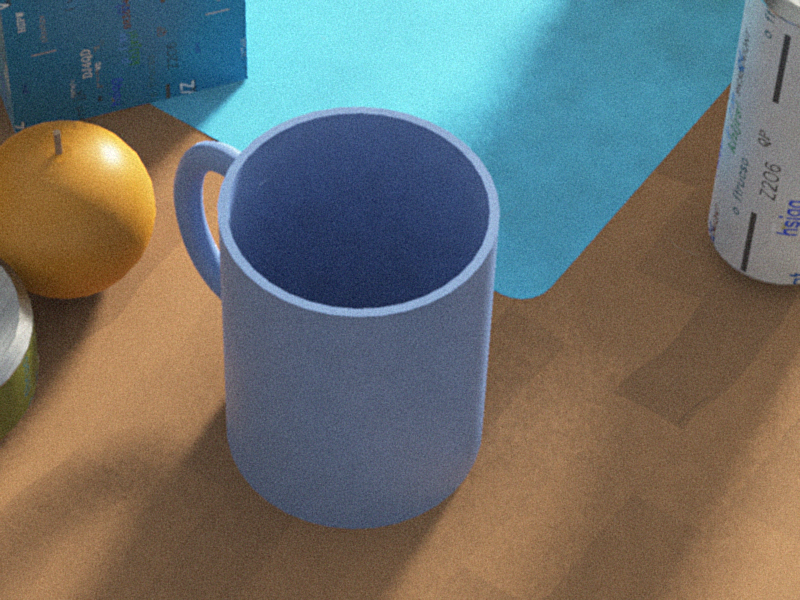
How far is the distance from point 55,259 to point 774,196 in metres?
0.249

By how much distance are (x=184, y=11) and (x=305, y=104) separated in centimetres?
6.3

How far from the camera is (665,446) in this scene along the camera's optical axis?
912mm

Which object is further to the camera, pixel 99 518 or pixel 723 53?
pixel 723 53

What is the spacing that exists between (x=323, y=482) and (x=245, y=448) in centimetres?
3.2

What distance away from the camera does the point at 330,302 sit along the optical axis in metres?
0.928

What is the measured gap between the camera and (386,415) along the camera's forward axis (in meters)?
0.841

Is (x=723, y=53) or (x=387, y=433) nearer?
(x=387, y=433)

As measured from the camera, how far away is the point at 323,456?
85.8 cm

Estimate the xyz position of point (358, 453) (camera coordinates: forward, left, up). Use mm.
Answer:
(855, 13, -49)

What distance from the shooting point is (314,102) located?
1013 millimetres

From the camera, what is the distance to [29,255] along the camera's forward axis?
2.990ft

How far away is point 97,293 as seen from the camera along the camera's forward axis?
95.0 centimetres

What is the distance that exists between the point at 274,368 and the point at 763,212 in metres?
0.199

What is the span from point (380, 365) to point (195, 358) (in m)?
0.129

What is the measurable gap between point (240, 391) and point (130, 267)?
0.090 metres

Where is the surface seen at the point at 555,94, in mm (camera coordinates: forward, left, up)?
(1019, -60, 79)

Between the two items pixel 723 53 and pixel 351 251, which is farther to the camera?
pixel 723 53

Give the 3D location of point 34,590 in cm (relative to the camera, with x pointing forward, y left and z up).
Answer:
(86.8, 11.9, -9.5)

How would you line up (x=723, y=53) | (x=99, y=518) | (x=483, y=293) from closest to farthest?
(x=483, y=293) → (x=99, y=518) → (x=723, y=53)

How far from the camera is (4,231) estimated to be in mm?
912

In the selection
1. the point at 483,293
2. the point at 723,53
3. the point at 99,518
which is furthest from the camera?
the point at 723,53

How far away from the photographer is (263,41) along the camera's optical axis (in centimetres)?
103.3
